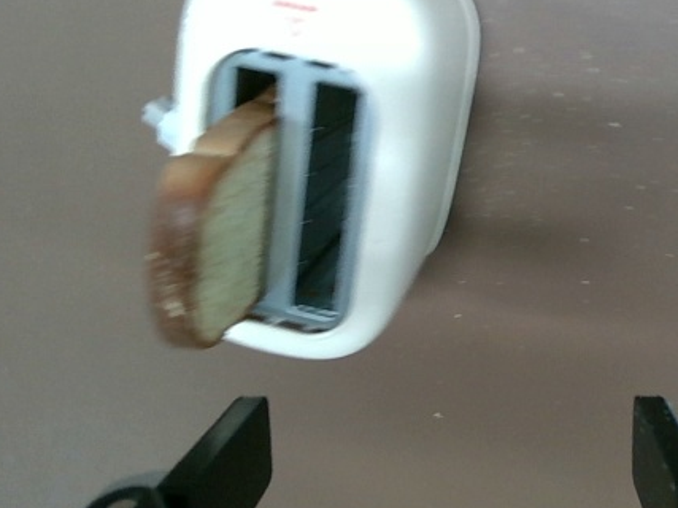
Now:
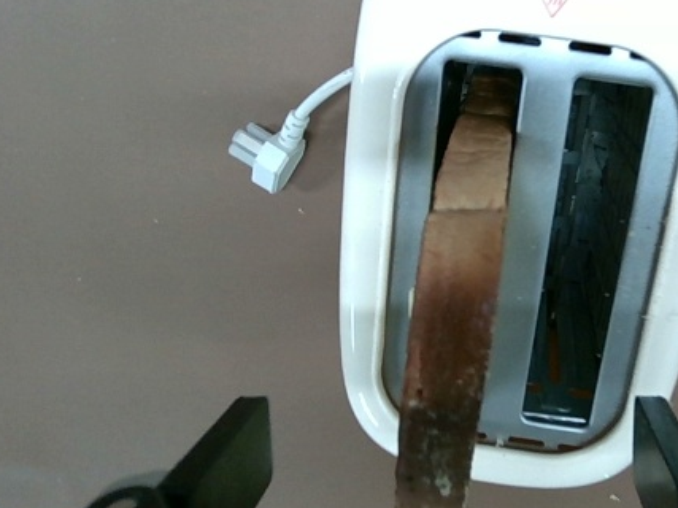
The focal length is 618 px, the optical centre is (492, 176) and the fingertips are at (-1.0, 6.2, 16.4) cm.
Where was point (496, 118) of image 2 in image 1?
[265, 104]
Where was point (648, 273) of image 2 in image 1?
[361, 213]
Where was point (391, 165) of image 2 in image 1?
[198, 130]
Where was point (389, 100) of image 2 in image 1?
[197, 90]
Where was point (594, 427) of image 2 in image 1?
[336, 317]
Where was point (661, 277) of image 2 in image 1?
[368, 215]
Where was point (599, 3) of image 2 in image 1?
[321, 37]
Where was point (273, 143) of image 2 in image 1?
[172, 114]
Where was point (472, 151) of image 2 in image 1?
[232, 122]
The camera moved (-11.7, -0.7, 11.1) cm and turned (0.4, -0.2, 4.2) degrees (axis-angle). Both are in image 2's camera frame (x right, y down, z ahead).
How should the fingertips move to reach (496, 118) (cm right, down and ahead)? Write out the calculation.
In image 1: (265, 104)
Lens distortion: small
With the camera's turn undone = (265, 104) rotated by (-0.4, 0.2, -4.2) degrees = (263, 125)
Parallax in x = 263 - 496 = -233 px
Pixels from centre = 263 - 492 = -229 px
Depth = (focal length * move right - pixels from centre * move ahead) / parallax = (618 * (-11.7) - (-229) * 11.1) / (-233) = (-7230.6 - (-2541.9)) / (-233) = -4688.7 / (-233) = 20.1 cm
Right of the camera = (x - centre x) * depth / focal length = (496 - 492) * 20.1 / 618 = 0.1 cm
Down from the camera = (y - centre y) * depth / focal length = (118 - 176) * 20.1 / 618 = -1.9 cm
From the fingertips = (right, down, depth) - fingertips = (0.1, -1.9, 20.1) - (-1.0, 6.2, 16.4) = (1.1, -8.1, 3.7) cm
Would the fingertips close on that exact spot? no
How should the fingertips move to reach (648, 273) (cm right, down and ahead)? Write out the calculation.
In image 1: (361, 213)
Lens distortion: small
With the camera's turn undone = (361, 213) rotated by (-0.4, 0.2, -4.2) degrees = (366, 227)
Parallax in x = 366 - 648 = -282 px
Pixels from centre = 366 - 492 = -126 px
Depth = (focal length * move right - pixels from centre * move ahead) / parallax = (618 * (-11.7) - (-126) * 11.1) / (-282) = (-7230.6 - (-1398.6)) / (-282) = -5832 / (-282) = 20.7 cm
Right of the camera = (x - centre x) * depth / focal length = (648 - 492) * 20.7 / 618 = 5.2 cm
Down from the camera = (y - centre y) * depth / focal length = (273 - 176) * 20.7 / 618 = 3.2 cm
From the fingertips = (right, down, depth) - fingertips = (5.2, 3.2, 20.7) - (-1.0, 6.2, 16.4) = (6.2, -3.0, 4.3) cm
Would the fingertips close on that exact spot? no
